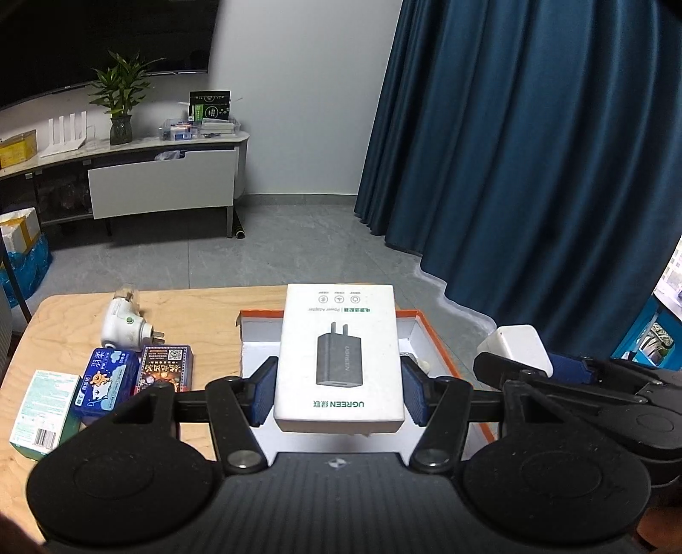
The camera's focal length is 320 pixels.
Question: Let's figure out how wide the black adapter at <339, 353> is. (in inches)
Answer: 0.8 in.

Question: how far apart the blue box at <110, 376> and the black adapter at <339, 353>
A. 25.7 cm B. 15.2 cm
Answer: A

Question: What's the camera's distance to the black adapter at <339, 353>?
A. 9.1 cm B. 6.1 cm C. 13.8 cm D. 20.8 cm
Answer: C

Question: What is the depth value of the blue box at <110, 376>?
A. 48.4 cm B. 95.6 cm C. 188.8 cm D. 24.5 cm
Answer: D

